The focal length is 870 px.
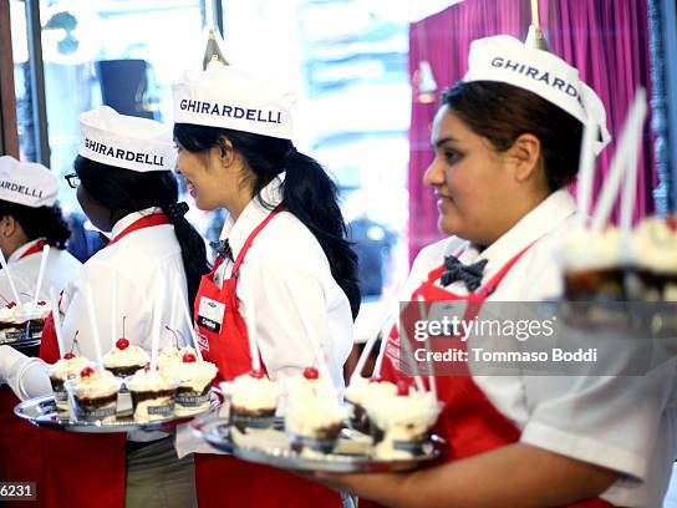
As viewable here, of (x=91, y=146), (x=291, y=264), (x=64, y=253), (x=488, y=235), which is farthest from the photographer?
(x=64, y=253)

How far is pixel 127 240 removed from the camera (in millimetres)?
2429

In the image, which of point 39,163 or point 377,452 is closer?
point 377,452

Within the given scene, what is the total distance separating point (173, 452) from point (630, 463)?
1.45 m

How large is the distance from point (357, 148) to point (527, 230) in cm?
499

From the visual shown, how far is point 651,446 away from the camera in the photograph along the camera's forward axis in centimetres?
129

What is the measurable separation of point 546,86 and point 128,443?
1.50 metres

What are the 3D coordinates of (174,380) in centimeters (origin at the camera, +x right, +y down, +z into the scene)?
(-37, 29, 199)

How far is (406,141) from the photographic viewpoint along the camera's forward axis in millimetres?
5863

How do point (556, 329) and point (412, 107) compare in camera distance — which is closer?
point (556, 329)

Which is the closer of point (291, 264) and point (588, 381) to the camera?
point (588, 381)

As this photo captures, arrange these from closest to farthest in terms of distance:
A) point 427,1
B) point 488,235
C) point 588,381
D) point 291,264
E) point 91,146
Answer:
point 588,381 → point 488,235 → point 291,264 → point 91,146 → point 427,1

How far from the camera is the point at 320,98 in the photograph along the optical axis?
642 centimetres

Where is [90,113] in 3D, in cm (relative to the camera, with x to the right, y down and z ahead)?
(-77, -43, 269)

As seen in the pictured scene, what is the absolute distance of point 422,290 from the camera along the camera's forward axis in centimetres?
165

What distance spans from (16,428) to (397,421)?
7.07ft

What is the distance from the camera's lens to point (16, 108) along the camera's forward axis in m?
4.06

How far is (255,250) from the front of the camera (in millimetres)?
2123

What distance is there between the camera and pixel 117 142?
2.57 metres

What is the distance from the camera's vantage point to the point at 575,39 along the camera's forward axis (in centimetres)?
499

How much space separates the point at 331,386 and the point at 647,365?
0.56 m

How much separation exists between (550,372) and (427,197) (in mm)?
4501

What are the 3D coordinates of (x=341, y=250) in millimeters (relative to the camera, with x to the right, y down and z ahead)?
(8, -8, 2305)
